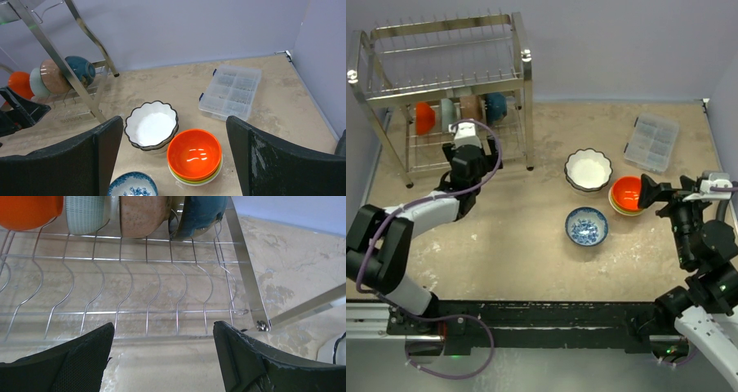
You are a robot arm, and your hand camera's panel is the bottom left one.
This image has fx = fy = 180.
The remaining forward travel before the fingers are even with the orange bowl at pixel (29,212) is one hundred forty millimetres.
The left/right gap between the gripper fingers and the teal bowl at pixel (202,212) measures forty-two millimetres to the right.
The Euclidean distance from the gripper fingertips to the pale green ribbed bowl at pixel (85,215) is one hundred seventy-eight millimetres.
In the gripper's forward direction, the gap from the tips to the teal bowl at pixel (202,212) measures one hundred forty-six millimetres.
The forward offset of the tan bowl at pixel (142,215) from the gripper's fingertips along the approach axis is one hundred thirty-one millimetres.
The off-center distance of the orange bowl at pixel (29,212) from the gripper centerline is one hundred seventy-three millimetres to the left.
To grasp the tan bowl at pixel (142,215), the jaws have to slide left.
